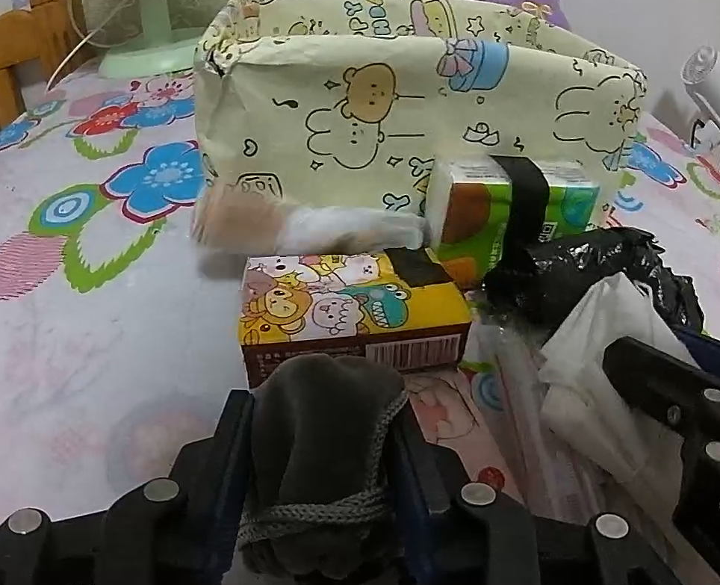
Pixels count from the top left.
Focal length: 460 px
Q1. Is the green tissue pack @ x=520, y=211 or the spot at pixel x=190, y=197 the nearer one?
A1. The green tissue pack @ x=520, y=211

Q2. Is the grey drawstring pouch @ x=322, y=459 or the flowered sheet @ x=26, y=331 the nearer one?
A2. The grey drawstring pouch

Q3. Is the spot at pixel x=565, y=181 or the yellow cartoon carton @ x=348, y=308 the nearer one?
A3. The yellow cartoon carton @ x=348, y=308

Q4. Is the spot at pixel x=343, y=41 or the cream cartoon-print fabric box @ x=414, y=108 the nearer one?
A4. The spot at pixel x=343, y=41

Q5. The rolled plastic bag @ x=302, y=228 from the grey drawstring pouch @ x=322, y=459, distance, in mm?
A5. 106 millimeters

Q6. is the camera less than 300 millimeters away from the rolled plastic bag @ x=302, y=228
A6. Yes

